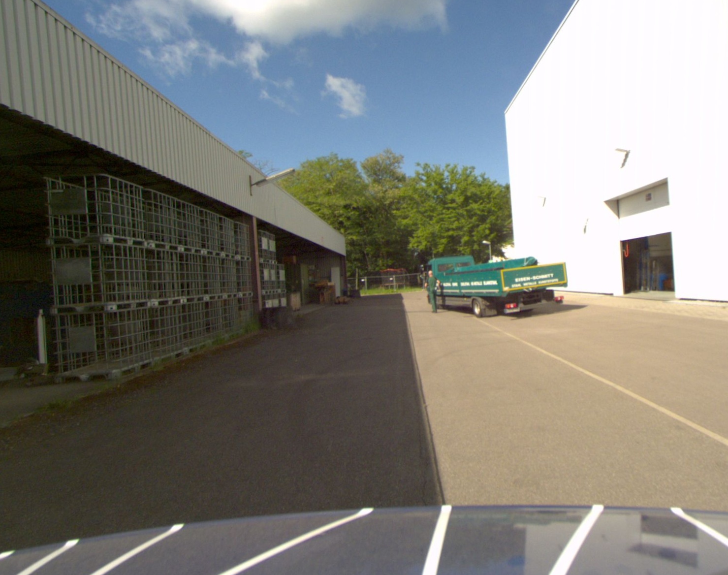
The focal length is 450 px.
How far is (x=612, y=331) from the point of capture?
10351 millimetres

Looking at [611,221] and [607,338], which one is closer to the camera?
[607,338]

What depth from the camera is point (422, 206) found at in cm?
5193

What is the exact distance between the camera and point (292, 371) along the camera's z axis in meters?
9.02

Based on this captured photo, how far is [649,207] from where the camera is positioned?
16.2 metres

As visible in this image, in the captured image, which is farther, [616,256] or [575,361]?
[616,256]

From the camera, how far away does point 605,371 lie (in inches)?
265

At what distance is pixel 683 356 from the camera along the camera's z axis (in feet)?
22.8

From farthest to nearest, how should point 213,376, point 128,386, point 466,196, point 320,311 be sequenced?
point 466,196 → point 320,311 → point 213,376 → point 128,386

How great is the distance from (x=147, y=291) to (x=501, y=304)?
36.4ft

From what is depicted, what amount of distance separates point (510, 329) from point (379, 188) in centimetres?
4759

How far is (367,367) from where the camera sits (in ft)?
28.8

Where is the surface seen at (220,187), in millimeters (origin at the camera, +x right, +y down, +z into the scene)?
(-3773, -2764, 13390)

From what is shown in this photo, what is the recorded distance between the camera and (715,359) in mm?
6484

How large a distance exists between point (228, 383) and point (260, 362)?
6.35 feet

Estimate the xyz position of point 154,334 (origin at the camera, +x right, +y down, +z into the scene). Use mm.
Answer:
(-4335, 1003, 10751)

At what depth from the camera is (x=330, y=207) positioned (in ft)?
168

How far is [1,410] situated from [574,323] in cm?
1240

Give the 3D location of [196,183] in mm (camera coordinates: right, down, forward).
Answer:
(-3905, -2540, 11915)

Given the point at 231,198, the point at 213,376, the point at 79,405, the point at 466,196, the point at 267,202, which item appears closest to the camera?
the point at 79,405

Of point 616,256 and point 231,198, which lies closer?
point 231,198

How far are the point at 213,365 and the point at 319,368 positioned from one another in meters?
2.64

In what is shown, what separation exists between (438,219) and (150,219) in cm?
4286
